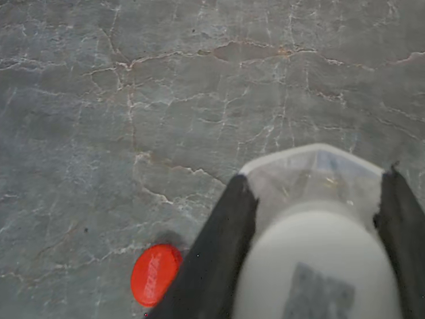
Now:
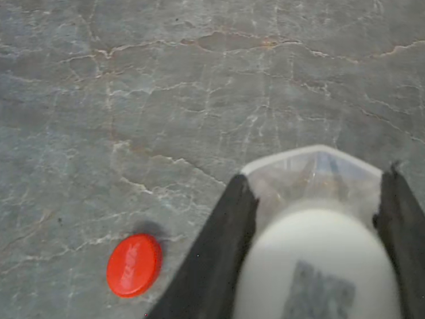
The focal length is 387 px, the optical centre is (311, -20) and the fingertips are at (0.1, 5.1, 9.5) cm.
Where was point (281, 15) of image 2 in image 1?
[295, 24]
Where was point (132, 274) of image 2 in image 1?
[154, 284]
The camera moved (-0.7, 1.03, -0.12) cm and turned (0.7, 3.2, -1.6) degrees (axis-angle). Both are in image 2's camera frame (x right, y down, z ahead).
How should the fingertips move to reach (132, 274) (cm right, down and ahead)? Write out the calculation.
Same point in image 1: (154, 284)
Lens distortion: small, but non-square pixels can throw off triangulation
Depth by eye ≈ 22.9 cm
Right of the camera ≈ -10.7 cm
Down from the camera ≈ 16.3 cm
From the fingertips = (right, down, depth) - fingertips = (-10.7, 16.3, 22.9) - (0.1, 5.1, 9.5) = (-10.8, 11.2, 13.4) cm
Between the fingers? no
